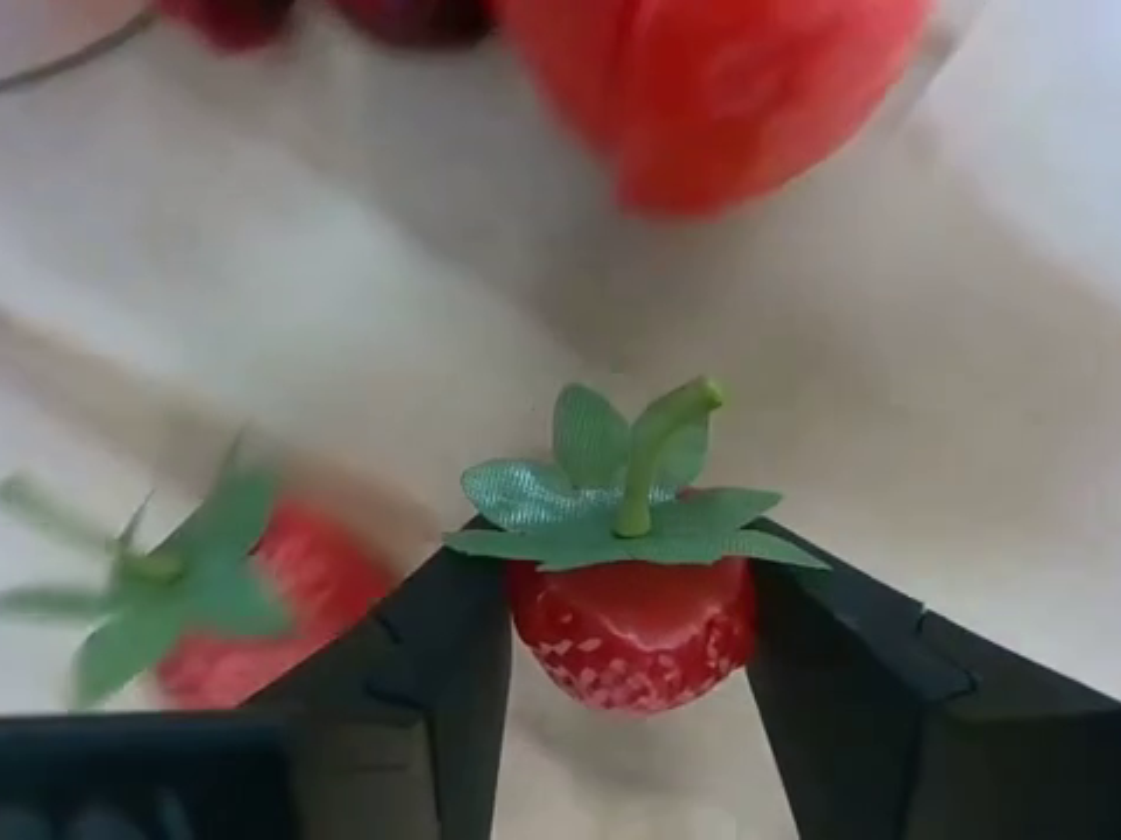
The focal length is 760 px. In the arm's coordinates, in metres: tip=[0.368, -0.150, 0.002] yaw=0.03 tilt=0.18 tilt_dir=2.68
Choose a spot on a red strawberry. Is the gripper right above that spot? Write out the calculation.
Red strawberry: pixel (636, 628)
Going straight down, the gripper lands at: (641, 544)
Offset right in the picture ≈ 0.001 m
Offset up in the picture ≈ 0.003 m
Picture right, in the arm's axes = (cos(yaw), sin(yaw)) = (cos(0.03), sin(0.03)) = (1.000, 0.030)
Picture up, in the arm's axes = (-sin(yaw), cos(yaw)) = (-0.030, 1.000)
Move = offset right × picture right + offset up × picture up = 0.001 × (1.000, 0.030) + 0.003 × (-0.030, 1.000) = (0.001, 0.003) m
Target = tip + move = (0.368, -0.150) + (0.001, 0.003) = (0.369, -0.147) m
Length of the move = √(0.001² + 0.003²) = 0.003 m
Lined up (within 0.02 m)? 0.003 < 0.02, so yes
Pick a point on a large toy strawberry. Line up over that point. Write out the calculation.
Large toy strawberry: pixel (631, 547)
Going straight down, the gripper lands at: (641, 544)
Offset right in the picture ≈ 0.000 m
Offset up in the picture ≈ 0.009 m
Picture right, in the arm's axes = (cos(yaw), sin(yaw)) = (cos(0.03), sin(0.03)) = (1.000, 0.030)
Picture up, in the arm's axes = (-sin(yaw), cos(yaw)) = (-0.030, 1.000)
Move = offset right × picture right + offset up × picture up = 0.000 × (1.000, 0.030) + 0.009 × (-0.030, 1.000) = (0.000, 0.009) m
Target = tip + move = (0.368, -0.150) + (0.000, 0.009) = (0.368, -0.141) m
Length of the move = √(0.000² + 0.009²) = 0.009 m
Lined up already (within 0.02 m)? 0.009 < 0.02, so yes
